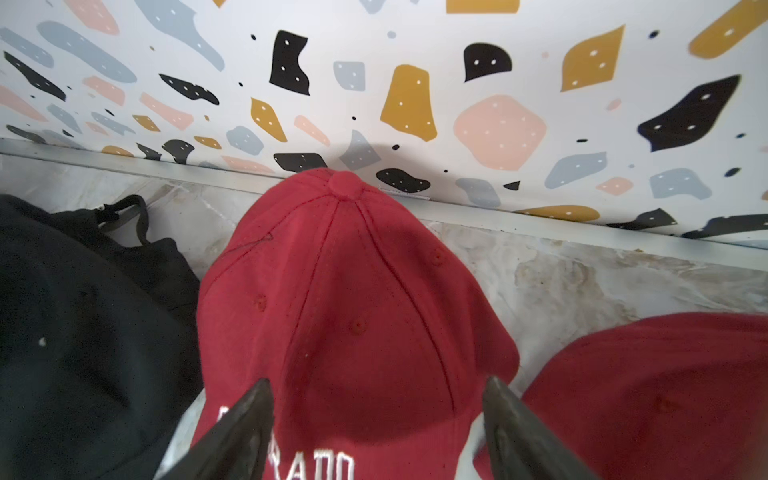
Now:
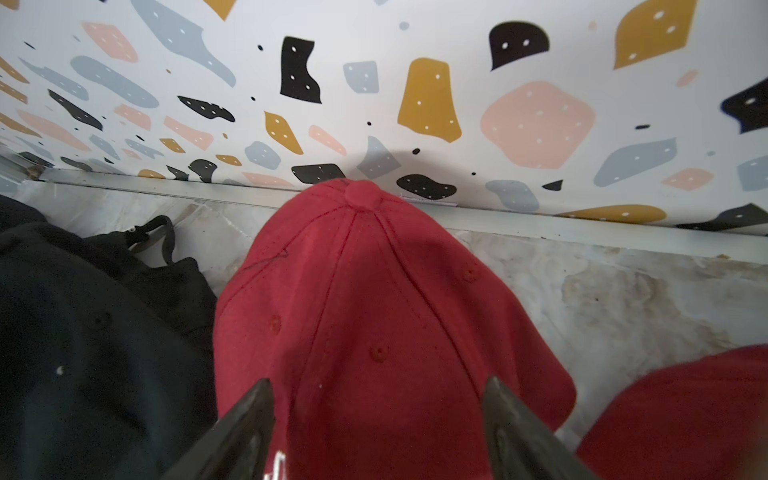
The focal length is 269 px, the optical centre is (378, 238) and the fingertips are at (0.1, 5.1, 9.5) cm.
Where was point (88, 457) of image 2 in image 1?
[69, 427]
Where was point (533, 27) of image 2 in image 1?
[499, 50]
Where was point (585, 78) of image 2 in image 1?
[539, 96]
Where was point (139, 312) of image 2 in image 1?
[127, 287]
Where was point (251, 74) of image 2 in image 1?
[241, 61]
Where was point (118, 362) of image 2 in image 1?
[103, 334]
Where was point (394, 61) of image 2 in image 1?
[380, 64]
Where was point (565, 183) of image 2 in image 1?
[521, 184]
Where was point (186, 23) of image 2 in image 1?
[179, 4]
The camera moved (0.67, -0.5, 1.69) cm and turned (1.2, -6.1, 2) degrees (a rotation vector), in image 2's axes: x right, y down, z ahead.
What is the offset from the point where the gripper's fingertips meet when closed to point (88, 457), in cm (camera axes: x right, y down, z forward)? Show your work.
Match in image 1: (69, 427)
Lens distortion: small
With the camera's turn undone = (69, 427) rotated by (-1.2, 6.1, -2) degrees = (131, 424)
Disparity in x = 131 - 88 = 43 px
Pixels from centre = 131 - 378 = -247 px
Depth = (focal length * move right - pixels from centre * move ahead) / disparity = (269 * 0.67 - (-247) * 1.69) / 43 = (180.23 - (-417.43)) / 43 = 597.66 / 43 = 13.9 cm
Right of the camera ~ -15.1 cm
Down from the camera ~ 10.6 cm
From the fingertips = (right, down, depth) - fingertips = (-15.1, 10.6, 13.9) - (0.1, 5.1, 9.5) = (-15.2, 5.5, 4.4) cm
Would closing now pinch that exact spot? no
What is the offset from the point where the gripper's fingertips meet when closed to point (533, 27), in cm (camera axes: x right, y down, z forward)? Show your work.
Match in image 1: (499, 50)
Lens distortion: small
With the camera's turn undone = (499, 50) rotated by (-1.2, 6.1, -2) degrees = (526, 44)
Disparity in y = 44 - 27 = 17 px
Pixels from centre = 44 - 238 = -194 px
Depth = (focal length * move down - pixels from centre * move ahead) / disparity = (269 * (-0.5) - (-194) * 1.69) / 17 = (-134.5 - (-327.86)) / 17 = 193.36 / 17 = 11.4 cm
Right of the camera ~ 6.6 cm
Down from the camera ~ -8.4 cm
From the fingertips = (right, down, depth) - fingertips = (6.6, -8.4, 11.4) - (0.1, 5.1, 9.5) = (6.5, -13.5, 1.9) cm
Would closing now pinch that exact spot? no
